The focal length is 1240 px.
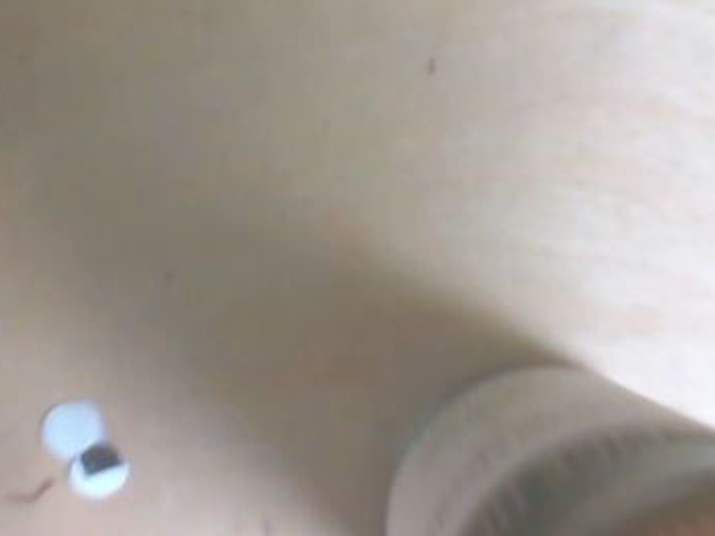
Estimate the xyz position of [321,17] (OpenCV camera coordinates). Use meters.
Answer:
(-0.006, -0.040, 0.195)

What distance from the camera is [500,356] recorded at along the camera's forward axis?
0.669 feet

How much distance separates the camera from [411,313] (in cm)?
20.2

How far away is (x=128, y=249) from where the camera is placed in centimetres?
19.8

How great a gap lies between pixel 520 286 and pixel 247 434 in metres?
0.050

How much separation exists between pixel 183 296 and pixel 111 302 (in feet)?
0.038

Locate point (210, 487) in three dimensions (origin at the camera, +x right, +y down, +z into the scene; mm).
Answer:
(-24, 36, 204)

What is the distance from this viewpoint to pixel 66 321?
19.9cm

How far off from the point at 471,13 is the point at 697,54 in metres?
0.036

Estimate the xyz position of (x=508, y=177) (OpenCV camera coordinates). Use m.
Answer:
(0.024, -0.015, 0.201)

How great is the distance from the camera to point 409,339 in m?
0.203

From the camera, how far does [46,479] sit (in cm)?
20.2

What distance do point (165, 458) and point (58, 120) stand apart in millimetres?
57

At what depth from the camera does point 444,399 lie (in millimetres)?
204

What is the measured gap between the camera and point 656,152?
201 mm

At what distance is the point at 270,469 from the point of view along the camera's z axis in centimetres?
20.4

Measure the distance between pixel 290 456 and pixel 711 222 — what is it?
7.8 cm

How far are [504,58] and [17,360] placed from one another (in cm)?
9.2
